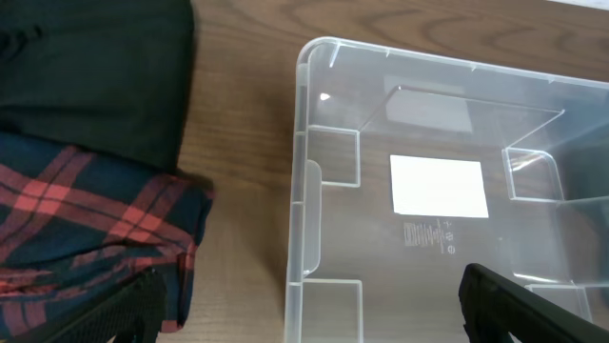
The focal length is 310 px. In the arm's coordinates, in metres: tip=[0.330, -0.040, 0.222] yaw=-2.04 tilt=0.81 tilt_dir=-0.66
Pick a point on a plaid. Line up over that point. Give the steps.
Plaid: at (102, 218)
Where the gripper would land: (259, 278)
Error right in the picture ≈ -0.135 m
Error up in the picture ≈ 0.046 m
Picture right, in the arm's axes = (cos(yaw), sin(yaw)) = (cos(-2.04), sin(-2.04)) = (-0.452, -0.892)
Picture up, in the arm's axes = (-sin(yaw), cos(yaw)) = (0.892, -0.452)
Move = error right × picture right + error up × picture up = -0.135 × (-0.452, -0.892) + 0.046 × (0.892, -0.452) = (0.102, 0.100) m
Target = tip + move = (0.330, -0.040) + (0.102, 0.100) = (0.432, 0.060) m
Distance to move = √(0.102² + 0.100²) = 0.143 m
Already lined up (within 0.02 m)? 0.143 ≥ 0.02, so no
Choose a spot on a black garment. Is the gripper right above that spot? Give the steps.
Black garment: at (96, 53)
Where the gripper would land: (259, 278)
Error right in the picture ≈ -0.172 m
Error up in the picture ≈ 0.205 m
Picture right, in the arm's axes = (cos(yaw), sin(yaw)) = (cos(-2.04), sin(-2.04)) = (-0.452, -0.892)
Picture up, in the arm's axes = (-sin(yaw), cos(yaw)) = (0.892, -0.452)
Move = error right × picture right + error up × picture up = -0.172 × (-0.452, -0.892) + 0.205 × (0.892, -0.452) = (0.261, 0.061) m
Target = tip + move = (0.330, -0.040) + (0.261, 0.061) = (0.591, 0.021) m
Distance to move = √(0.261² + 0.061²) = 0.268 m
Lined up (within 0.02 m)? 0.268 ≥ 0.02, so no
